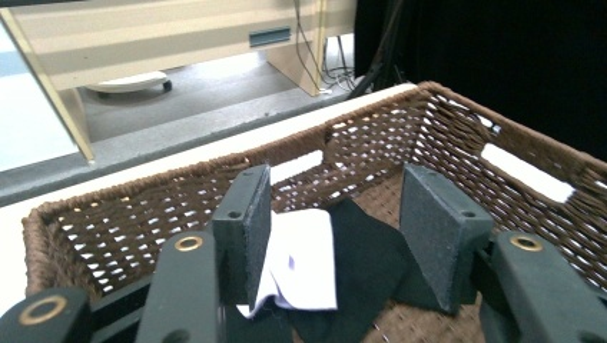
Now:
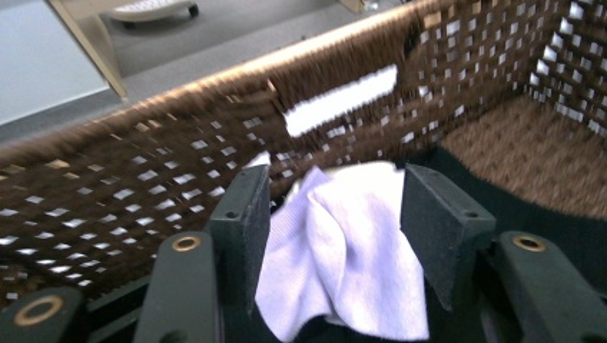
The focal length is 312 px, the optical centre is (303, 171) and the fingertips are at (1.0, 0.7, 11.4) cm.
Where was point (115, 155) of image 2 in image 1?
[154, 196]
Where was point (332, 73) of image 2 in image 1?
[282, 153]
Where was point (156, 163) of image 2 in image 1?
[176, 202]
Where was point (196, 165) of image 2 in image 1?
[198, 204]
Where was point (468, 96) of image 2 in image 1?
[372, 168]
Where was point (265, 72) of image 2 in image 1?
[244, 152]
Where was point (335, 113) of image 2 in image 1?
[285, 177]
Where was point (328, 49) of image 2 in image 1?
[279, 140]
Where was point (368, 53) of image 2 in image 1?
[302, 143]
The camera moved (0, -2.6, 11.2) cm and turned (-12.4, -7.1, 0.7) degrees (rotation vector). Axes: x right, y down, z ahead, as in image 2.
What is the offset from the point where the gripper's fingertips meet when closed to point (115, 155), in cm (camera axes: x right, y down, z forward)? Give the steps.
Match in image 1: (154, 196)
Lens distortion: small
With the camera's turn undone = (154, 196) rotated by (12.4, 7.1, -0.7) degrees = (198, 130)
Shift in x = 198 - 115 = 83 px
Pixels from centre = 198 - 303 = -105 px
Depth = (focal length · move right - pixels from centre · move ahead) / shift = (312 · 0 - (-105) · 11.2) / 83 = (0 - (-1176)) / 83 = 1176 / 83 = 14.2 cm
Right of the camera ≈ -8.7 cm
Down from the camera ≈ -0.8 cm
From the fingertips = (right, down, depth) - fingertips = (-8.7, -0.8, 14.2) - (1.0, 0.7, 11.4) = (-9.7, -1.5, 2.8) cm
Is that point where the fingertips would close? no
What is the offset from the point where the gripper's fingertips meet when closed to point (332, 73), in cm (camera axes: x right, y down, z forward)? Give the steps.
Match in image 1: (282, 153)
Lens distortion: small
With the camera's turn undone = (282, 153) rotated by (12.4, 7.1, -0.7) degrees = (320, 83)
Shift in x = 320 - 332 = -12 px
Pixels from centre = 320 - 303 = 17 px
Depth = (focal length · move right - pixels from centre · move ahead) / shift = (312 · 0 - 17 · 11.2) / (-12) = (0 - 190.4) / (-12) = -190.4 / (-12) = 15.9 cm
Right of the camera = (x - centre x) · depth / focal length = (332 - 303) · 15.9 / 312 = 1.5 cm
Down from the camera = (y - centre y) · depth / focal length = (73 - 171) · 15.9 / 312 = -5.0 cm
From the fingertips = (right, down, depth) - fingertips = (1.5, -5.0, 15.9) - (1.0, 0.7, 11.4) = (0.5, -5.7, 4.5) cm
Is that point where the fingertips would close? no
